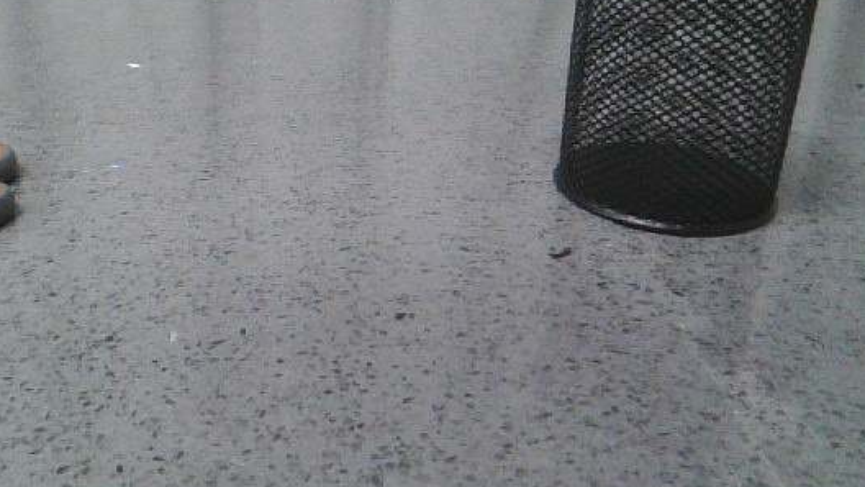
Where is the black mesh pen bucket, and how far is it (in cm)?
(690, 41), 26.2 cm
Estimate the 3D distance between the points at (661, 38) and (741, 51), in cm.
2.5
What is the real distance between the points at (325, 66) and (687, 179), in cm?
45.9
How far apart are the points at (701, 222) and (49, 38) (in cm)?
61.1
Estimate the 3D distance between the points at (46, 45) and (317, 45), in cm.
24.7
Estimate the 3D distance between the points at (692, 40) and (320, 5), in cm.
45.2
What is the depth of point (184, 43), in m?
0.684
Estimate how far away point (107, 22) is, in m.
0.720
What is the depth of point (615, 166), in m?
0.290
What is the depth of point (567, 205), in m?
0.306
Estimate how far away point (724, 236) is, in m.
0.284
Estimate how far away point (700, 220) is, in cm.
28.5
